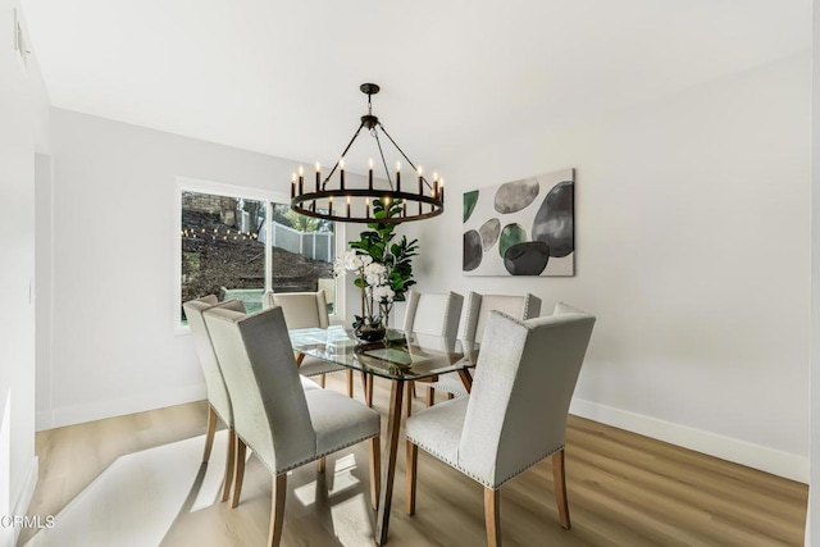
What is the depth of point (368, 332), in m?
2.492
